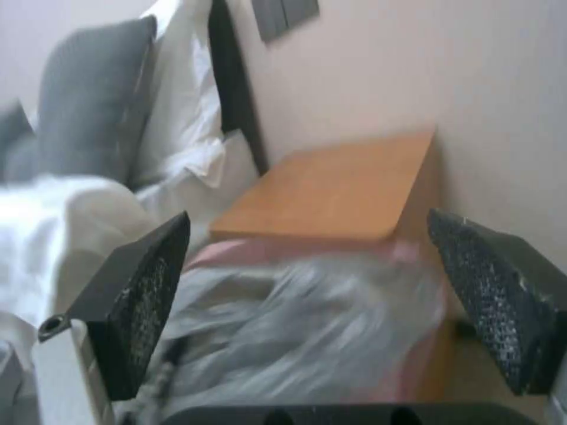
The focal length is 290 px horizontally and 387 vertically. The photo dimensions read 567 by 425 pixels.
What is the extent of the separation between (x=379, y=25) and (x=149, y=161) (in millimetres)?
595

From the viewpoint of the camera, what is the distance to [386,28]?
1.931ft

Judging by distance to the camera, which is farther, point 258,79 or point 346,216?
point 258,79

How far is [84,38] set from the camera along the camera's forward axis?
0.66m

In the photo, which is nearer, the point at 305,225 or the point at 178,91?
the point at 305,225

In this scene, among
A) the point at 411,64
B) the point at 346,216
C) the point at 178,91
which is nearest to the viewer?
the point at 346,216

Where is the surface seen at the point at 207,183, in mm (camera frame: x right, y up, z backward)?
(-187, 52, -686)

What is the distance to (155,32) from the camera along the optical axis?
2.232ft

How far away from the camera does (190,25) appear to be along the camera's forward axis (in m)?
0.71

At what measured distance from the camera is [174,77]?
2.331ft

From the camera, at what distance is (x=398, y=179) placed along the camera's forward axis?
517 mm

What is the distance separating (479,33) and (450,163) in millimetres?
195

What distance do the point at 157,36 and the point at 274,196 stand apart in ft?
1.35

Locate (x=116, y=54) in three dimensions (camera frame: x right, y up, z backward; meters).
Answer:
(-0.378, 0.267, -0.635)

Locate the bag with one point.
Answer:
[307,331]

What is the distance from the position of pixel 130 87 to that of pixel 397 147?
23.84 inches

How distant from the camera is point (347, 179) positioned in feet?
1.93

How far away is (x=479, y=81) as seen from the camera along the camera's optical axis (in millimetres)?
540
